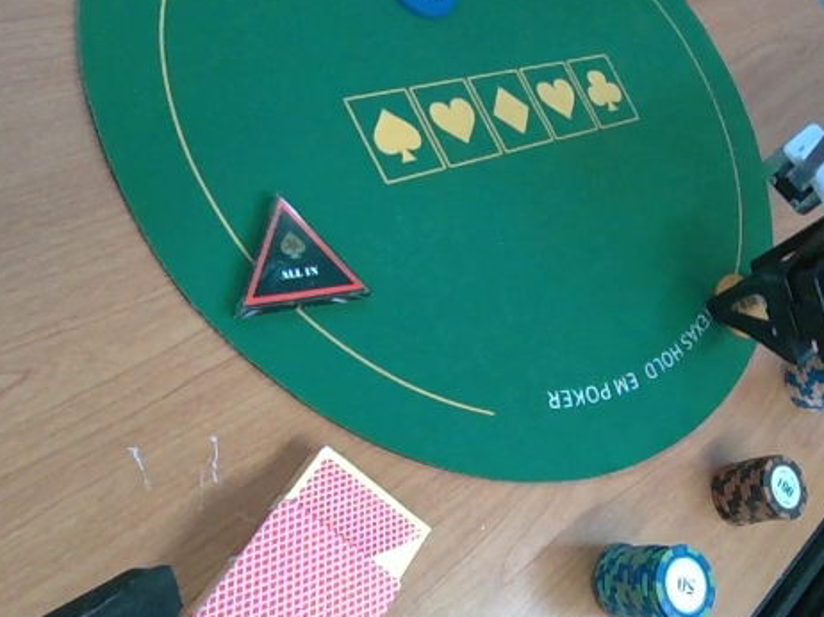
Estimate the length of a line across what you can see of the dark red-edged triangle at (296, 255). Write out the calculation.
Actual size ≈ 5.3 cm
Endpoints: (288, 204), (304, 304)
Apparent size = √((304 − 288)² + (304 − 204)²) = 101 px
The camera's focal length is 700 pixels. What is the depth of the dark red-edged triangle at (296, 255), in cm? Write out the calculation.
Distance = focal length × actual size / apparent size = 700 × 5.3 / 101 = 36.7 cm
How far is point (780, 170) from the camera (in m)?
0.408
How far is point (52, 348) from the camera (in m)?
0.292
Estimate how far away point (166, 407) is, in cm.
30.8
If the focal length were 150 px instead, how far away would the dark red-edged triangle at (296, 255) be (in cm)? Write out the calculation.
Distance = focal length × actual size / apparent size = 150 × 5.3 / 101 = 7.9 cm
